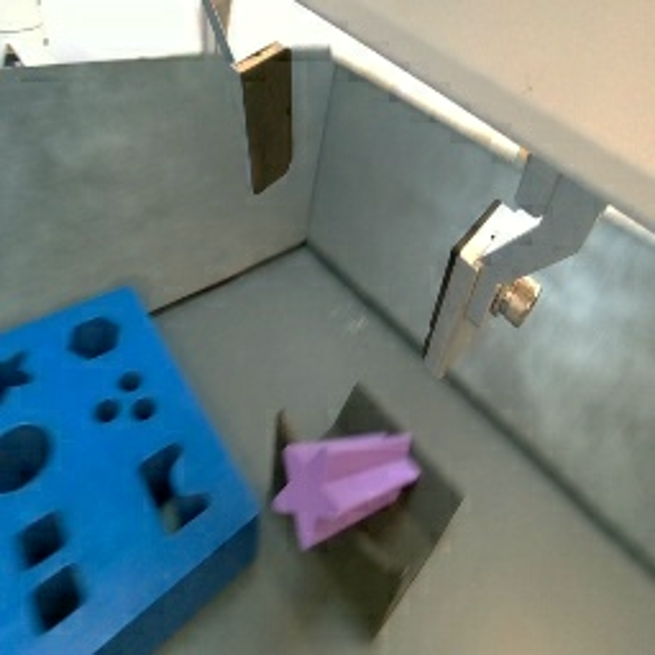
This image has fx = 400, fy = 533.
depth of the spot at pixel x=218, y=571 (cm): 27.2
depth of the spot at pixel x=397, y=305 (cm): 49.2
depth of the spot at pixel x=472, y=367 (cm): 44.3
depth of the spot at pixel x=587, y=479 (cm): 38.1
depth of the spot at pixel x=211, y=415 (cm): 37.8
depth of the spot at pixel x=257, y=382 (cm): 41.1
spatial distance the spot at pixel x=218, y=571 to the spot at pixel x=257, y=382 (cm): 16.2
